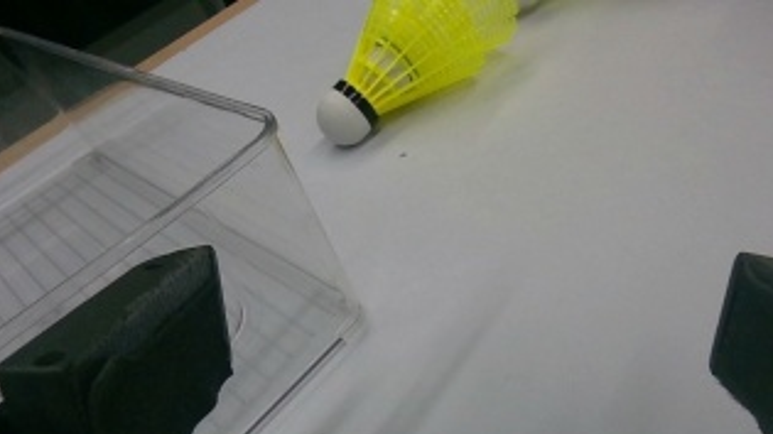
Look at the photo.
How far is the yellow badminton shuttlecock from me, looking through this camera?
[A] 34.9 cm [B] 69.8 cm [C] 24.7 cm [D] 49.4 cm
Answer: [C] 24.7 cm
